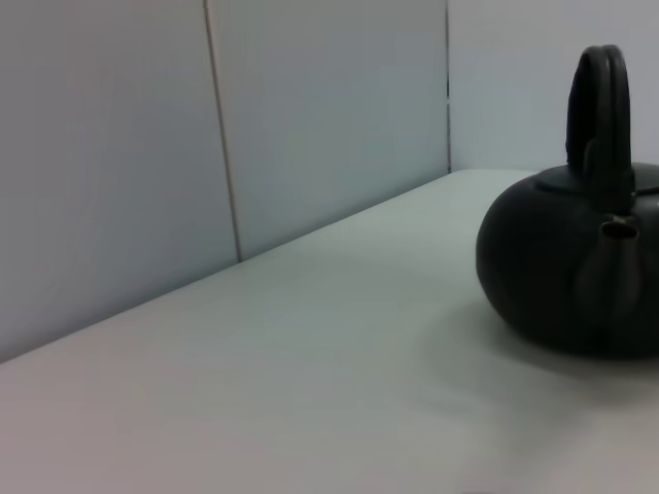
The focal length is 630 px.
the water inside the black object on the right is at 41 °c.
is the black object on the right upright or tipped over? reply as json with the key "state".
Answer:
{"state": "upright"}
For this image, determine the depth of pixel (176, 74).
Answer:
467 mm
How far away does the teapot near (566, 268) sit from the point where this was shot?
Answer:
299 mm
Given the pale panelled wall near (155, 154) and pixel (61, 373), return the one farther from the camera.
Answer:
the pale panelled wall near (155, 154)
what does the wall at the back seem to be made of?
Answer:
it seems to be made of smooth, pale flat panels with thin seams between them.
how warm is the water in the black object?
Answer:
the water in it is at 41 °c.
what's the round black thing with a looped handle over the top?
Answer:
a teapot or kettle
